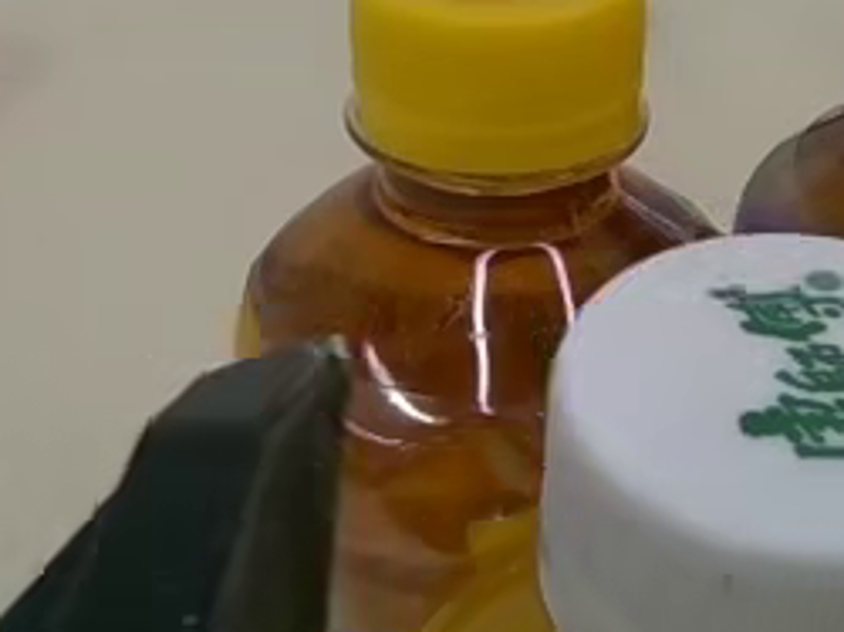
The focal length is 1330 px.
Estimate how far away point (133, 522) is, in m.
0.072
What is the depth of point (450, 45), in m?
0.120
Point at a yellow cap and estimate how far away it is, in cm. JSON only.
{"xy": [497, 21], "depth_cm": 11.9}
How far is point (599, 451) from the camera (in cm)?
7.7
